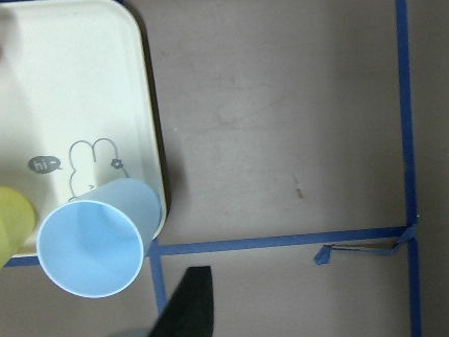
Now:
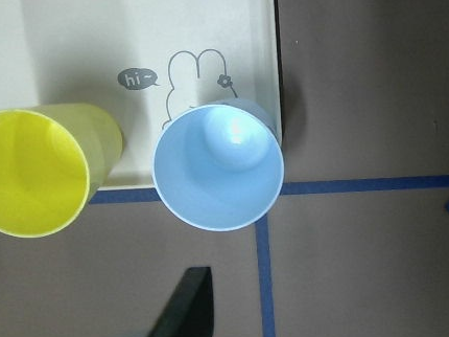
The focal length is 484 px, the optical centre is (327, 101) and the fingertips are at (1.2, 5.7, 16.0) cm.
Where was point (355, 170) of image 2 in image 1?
[235, 231]
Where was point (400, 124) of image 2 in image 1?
[270, 192]
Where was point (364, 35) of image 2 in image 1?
[233, 121]
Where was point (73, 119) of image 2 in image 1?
out of view
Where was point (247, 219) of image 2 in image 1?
[121, 286]
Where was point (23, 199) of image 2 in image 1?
out of view
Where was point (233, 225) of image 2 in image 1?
[109, 292]
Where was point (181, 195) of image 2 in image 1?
[66, 269]
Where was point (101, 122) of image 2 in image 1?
[9, 206]
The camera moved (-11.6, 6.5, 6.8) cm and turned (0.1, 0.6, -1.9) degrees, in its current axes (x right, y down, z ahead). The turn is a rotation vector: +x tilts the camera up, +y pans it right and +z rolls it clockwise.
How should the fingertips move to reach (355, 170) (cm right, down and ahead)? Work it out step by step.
Match in image 1: (235, 231)
Lens distortion: small
With the camera's turn undone = (235, 231) rotated by (-0.1, -0.6, 1.9) degrees = (225, 229)
Disparity in x = 225 - 355 = -130 px
Pixels from centre = 225 - 327 = -102 px
Depth = (focal length * move right - pixels from centre * move ahead) / disparity = (484 * (-11.6) - (-102) * 6.8) / (-130) = (-5614.4 - (-693.6)) / (-130) = -4920.8 / (-130) = 37.9 cm
Right of the camera = (x - centre x) * depth / focal length = (355 - 327) * 37.9 / 484 = 2.2 cm
Down from the camera = (y - centre y) * depth / focal length = (170 - 101) * 37.9 / 484 = 5.4 cm
From the fingertips = (right, down, depth) - fingertips = (2.2, 5.4, 37.9) - (1.2, 5.7, 16.0) = (1.0, -0.3, 21.9) cm
Between the fingers? no
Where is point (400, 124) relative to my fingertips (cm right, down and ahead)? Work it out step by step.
Match in image 1: (270, 192)
Lens distortion: small
With the camera's turn undone = (270, 192) rotated by (-0.1, -0.6, 1.9) degrees = (262, 191)
Disparity in x = 262 - 400 = -138 px
Pixels from centre = 262 - 327 = -65 px
Depth = (focal length * move right - pixels from centre * move ahead) / disparity = (484 * (-11.6) - (-65) * 6.8) / (-138) = (-5614.4 - (-442)) / (-138) = -5172.4 / (-138) = 37.5 cm
Right of the camera = (x - centre x) * depth / focal length = (400 - 327) * 37.5 / 484 = 5.7 cm
Down from the camera = (y - centre y) * depth / focal length = (124 - 101) * 37.5 / 484 = 1.8 cm
From the fingertips = (right, down, depth) - fingertips = (5.7, 1.8, 37.5) - (1.2, 5.7, 16.0) = (4.5, -3.9, 21.5) cm
Between the fingers? no
